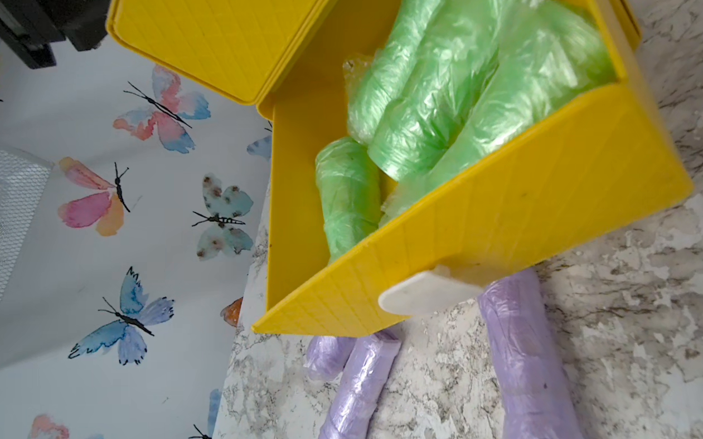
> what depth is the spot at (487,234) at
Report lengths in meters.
About 0.12 m.
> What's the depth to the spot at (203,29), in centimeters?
Depth: 21 cm.
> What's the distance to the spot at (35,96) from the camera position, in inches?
It's about 26 in away.
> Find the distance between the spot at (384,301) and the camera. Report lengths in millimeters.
Close to 143 mm.
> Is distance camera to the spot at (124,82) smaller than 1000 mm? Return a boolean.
true
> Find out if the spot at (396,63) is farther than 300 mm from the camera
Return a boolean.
false
